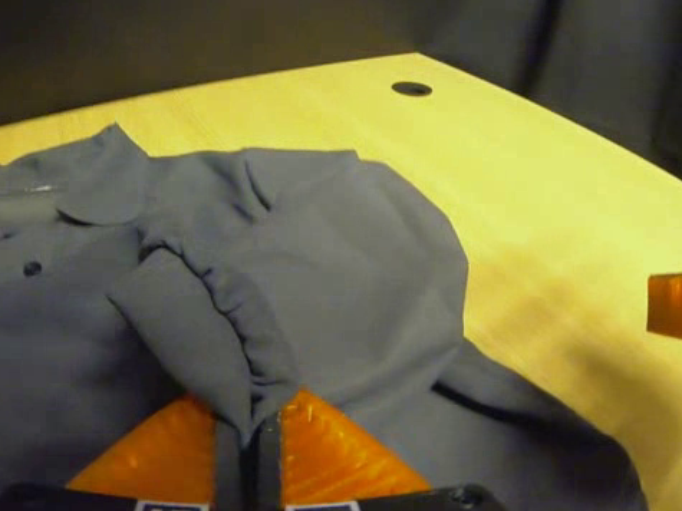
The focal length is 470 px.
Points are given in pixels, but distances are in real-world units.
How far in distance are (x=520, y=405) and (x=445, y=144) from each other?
321 millimetres

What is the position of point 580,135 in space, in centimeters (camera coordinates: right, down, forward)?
(30.9, -15.2, 50.7)

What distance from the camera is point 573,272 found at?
1.065ft

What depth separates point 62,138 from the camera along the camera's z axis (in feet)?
1.292

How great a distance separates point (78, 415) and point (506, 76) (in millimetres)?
801

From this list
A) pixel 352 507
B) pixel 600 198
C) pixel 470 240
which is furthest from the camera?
pixel 600 198

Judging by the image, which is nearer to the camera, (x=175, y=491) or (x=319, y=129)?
(x=175, y=491)

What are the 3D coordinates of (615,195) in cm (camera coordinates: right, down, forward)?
(28.6, -5.4, 41.2)

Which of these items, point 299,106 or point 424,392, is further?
point 299,106

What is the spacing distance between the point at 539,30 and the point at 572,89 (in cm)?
12.5

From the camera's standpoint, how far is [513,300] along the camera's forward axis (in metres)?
0.299

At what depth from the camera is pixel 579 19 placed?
0.572 meters

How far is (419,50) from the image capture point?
25.42 inches

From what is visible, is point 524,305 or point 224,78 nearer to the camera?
point 524,305

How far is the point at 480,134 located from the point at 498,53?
1.056 feet

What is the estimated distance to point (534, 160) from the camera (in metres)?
0.447

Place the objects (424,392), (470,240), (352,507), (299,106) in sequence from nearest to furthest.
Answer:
(352,507), (424,392), (470,240), (299,106)

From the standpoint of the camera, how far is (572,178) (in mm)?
426

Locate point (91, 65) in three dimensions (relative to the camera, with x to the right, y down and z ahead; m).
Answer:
(-0.266, -0.229, 0.401)

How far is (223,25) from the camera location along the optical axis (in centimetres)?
44.4

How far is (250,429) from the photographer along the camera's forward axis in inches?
4.58

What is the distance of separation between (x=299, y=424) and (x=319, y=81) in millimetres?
521

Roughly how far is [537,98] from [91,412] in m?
0.797
